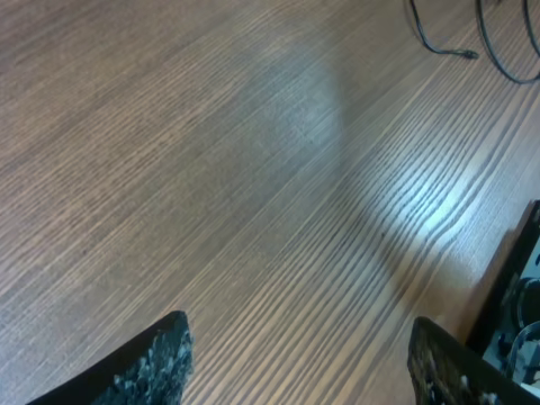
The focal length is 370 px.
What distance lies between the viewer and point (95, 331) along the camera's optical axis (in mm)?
254

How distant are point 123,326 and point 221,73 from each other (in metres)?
0.206

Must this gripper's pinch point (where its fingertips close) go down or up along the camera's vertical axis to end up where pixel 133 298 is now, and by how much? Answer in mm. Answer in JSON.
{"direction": "down", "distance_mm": 33}

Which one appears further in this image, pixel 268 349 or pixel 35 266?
pixel 268 349

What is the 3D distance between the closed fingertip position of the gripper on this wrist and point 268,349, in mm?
218

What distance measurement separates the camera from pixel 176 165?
0.284 meters

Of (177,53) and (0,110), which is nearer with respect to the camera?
(0,110)

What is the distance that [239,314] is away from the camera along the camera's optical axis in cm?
29.0

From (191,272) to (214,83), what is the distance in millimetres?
151

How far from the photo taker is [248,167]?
30.5cm

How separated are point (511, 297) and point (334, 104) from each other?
0.932 ft

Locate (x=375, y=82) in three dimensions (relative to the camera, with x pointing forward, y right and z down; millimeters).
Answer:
(364, 108, -123)

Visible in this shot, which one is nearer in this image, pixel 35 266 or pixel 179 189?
pixel 35 266

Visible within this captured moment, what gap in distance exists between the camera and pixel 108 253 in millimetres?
261

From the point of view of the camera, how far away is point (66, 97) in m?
0.262

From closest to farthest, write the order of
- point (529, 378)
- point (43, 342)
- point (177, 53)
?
point (43, 342) < point (177, 53) < point (529, 378)

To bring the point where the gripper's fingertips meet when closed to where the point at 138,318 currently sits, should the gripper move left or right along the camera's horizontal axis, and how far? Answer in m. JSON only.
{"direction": "left", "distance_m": 0.099}

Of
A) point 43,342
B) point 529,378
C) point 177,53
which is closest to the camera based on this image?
point 43,342

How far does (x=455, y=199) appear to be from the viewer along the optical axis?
39.1 centimetres

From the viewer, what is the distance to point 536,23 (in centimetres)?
48.7

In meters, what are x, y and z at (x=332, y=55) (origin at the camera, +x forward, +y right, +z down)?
(0.348, 0.061, -0.142)

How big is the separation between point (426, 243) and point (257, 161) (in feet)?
0.660

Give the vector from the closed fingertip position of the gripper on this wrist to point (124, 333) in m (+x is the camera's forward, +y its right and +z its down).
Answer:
(0.165, -0.108, 0.056)

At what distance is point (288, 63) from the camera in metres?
0.329

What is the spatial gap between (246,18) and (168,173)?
0.503 ft

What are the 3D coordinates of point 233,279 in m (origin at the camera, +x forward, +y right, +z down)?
(0.291, -0.028, 0.061)

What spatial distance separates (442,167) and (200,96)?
0.266m
